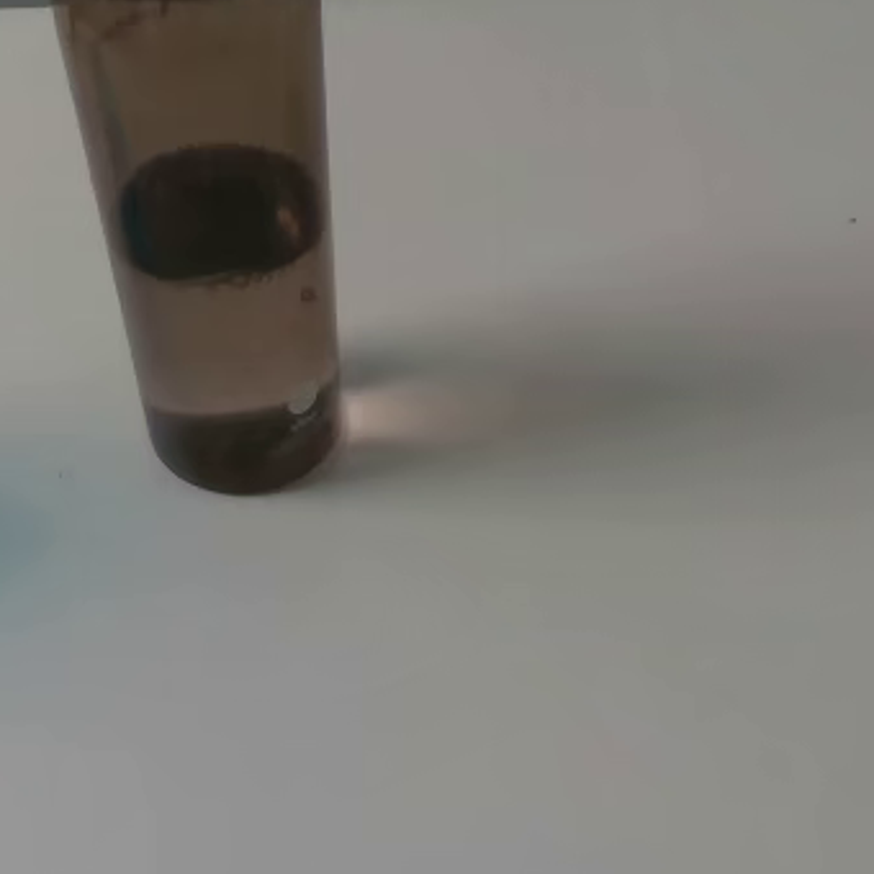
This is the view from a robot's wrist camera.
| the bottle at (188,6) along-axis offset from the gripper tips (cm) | 27.4 |
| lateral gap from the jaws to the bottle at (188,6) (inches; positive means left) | 1.4 |
